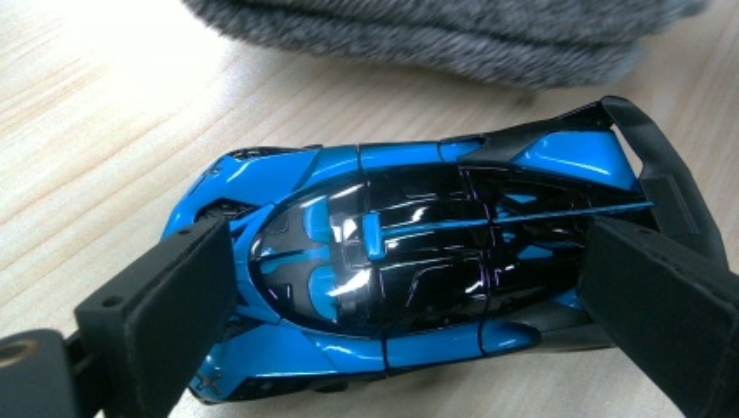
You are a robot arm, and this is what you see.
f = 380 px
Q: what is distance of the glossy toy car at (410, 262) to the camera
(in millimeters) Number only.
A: 91
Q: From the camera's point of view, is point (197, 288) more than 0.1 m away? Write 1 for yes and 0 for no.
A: 0
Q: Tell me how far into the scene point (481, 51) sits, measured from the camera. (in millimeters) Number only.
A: 126
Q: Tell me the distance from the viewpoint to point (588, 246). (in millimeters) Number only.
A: 83
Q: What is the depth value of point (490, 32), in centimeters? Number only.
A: 12.3
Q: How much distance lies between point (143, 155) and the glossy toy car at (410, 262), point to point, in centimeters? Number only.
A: 10.6
